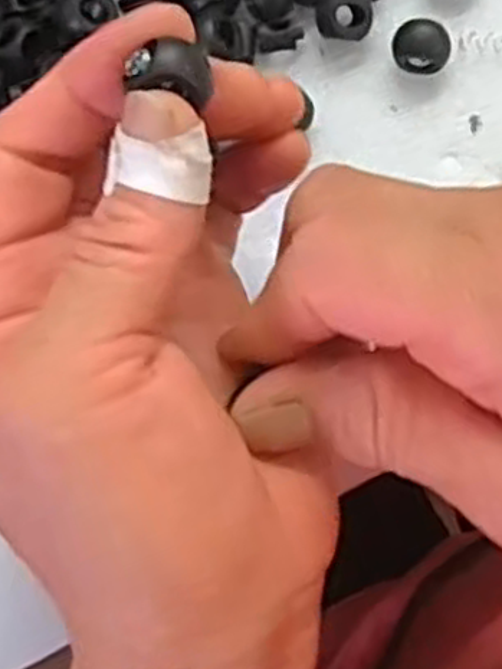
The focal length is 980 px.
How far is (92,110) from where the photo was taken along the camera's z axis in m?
0.205

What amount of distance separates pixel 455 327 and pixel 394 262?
0.016m

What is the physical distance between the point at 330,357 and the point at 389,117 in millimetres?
119

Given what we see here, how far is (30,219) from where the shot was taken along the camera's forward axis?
205 millimetres

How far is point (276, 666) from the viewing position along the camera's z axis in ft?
0.689

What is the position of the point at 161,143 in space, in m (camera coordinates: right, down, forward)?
(-0.017, -0.037, 0.187)

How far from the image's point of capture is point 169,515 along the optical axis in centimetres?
18.3

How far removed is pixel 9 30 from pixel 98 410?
160 millimetres

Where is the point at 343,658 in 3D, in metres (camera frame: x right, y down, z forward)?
(0.042, 0.140, 0.445)

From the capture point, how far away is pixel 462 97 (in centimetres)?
29.4

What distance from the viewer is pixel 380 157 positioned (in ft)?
0.968

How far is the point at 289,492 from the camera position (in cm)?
21.2

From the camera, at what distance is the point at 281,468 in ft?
0.697

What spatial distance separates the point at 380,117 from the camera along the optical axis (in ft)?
0.975

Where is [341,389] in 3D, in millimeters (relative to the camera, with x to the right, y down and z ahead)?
(19, 11, 204)
